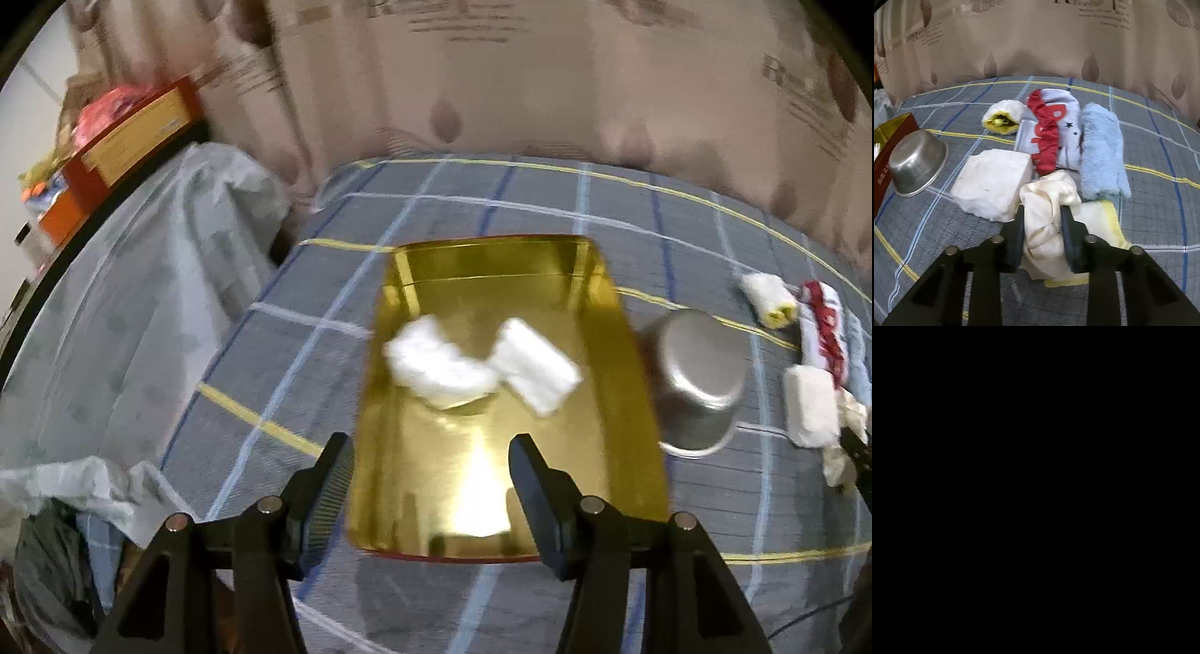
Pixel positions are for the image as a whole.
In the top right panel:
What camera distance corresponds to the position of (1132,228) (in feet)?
0.43

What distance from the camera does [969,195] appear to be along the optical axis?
134 mm

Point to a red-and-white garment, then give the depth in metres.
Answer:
[1052, 128], 0.172 metres

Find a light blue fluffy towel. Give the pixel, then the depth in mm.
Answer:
[1102,148], 137 mm

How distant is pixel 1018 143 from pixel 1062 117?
0.206ft

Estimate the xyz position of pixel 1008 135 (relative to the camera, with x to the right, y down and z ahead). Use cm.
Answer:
(-4.5, -4.3, 23.6)

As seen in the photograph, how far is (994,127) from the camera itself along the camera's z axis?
8.85 inches

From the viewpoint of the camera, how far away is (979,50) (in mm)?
349

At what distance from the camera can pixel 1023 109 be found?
23.1 centimetres

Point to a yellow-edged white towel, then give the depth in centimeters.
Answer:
(1100, 220), 11.5 centimeters

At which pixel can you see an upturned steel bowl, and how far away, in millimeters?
(917, 163), 167 millimeters

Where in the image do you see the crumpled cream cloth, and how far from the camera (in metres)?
(1049,200), 0.106 metres

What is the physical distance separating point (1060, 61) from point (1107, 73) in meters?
0.13

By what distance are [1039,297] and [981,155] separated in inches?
6.18

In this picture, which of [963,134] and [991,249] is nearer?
[991,249]

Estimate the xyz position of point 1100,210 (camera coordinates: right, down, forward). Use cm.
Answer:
(5.5, 4.1, 12.2)

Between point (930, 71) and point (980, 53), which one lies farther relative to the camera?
point (930, 71)

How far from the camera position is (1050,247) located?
0.09 m

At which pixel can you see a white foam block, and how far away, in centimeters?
[992, 180], 14.2 centimeters

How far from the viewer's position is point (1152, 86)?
29.5 centimetres

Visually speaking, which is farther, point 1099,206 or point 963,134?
point 963,134

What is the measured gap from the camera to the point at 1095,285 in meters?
0.04

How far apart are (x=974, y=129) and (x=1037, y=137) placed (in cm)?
13.3
